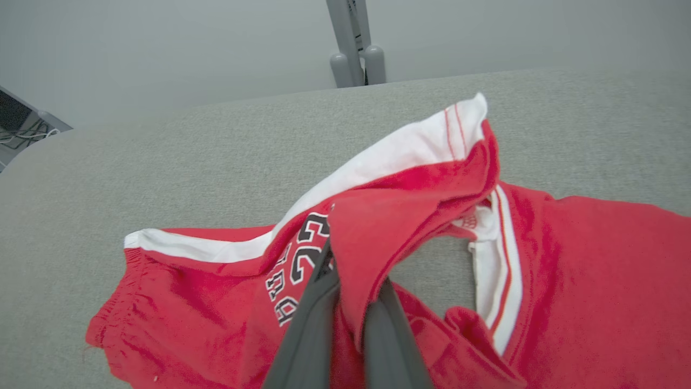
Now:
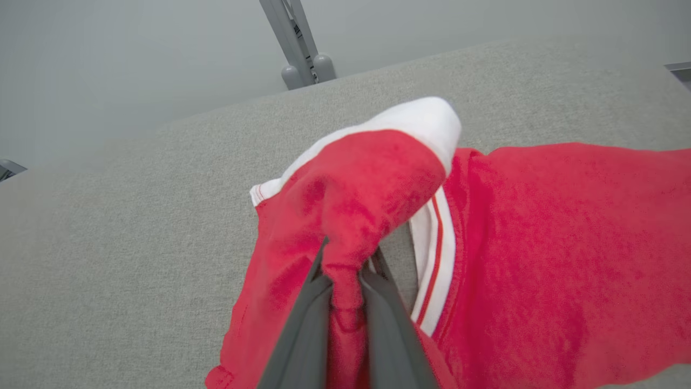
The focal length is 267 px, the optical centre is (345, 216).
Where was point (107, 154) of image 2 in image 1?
[157, 130]
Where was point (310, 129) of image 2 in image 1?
[371, 139]
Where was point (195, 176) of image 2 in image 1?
[251, 172]
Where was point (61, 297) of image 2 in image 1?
[113, 275]
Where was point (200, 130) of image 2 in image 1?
[254, 120]
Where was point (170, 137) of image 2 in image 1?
[224, 123]
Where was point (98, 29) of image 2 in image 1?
out of view
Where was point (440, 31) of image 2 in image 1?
[504, 36]
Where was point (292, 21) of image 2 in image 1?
[351, 9]
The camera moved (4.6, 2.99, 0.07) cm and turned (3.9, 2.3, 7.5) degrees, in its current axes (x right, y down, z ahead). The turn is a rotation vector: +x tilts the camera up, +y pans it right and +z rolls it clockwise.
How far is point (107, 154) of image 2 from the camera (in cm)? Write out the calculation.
Match in image 1: (157, 130)
Lens distortion: too large to triangulate
Estimated depth ≈ 39.1 cm
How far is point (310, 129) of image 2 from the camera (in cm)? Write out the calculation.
Match in image 1: (371, 139)
Lens distortion: small
Without the rotation = (371, 139) rotated by (-3.9, -2.3, -7.5) degrees = (351, 156)
Disparity in x = 351 - 310 = 41 px
Pixels from centre = 351 - 345 = 6 px
Depth = (focal length · move right - pixels from centre · move ahead) / disparity = (267 · 4.6 - 6 · 0.07) / 41 = (1228.2 - 0.42) / 41 = 1227.78 / 41 = 29.9 cm
